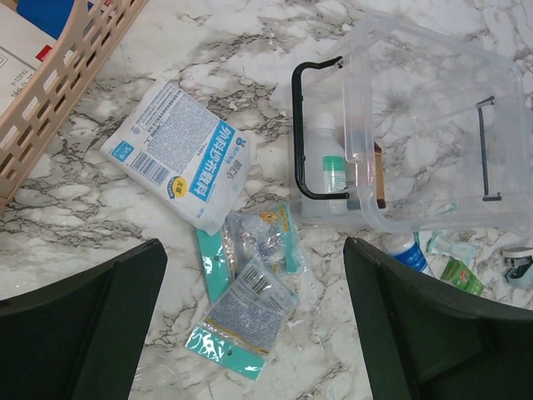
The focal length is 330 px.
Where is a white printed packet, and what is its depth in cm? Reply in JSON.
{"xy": [172, 146], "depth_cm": 27.0}
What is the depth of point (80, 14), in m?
0.177
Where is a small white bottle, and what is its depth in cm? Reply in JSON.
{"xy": [325, 153], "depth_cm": 30.5}
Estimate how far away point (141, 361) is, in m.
0.263
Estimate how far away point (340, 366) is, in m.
0.350
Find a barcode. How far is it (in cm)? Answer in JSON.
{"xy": [145, 166], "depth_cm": 25.8}
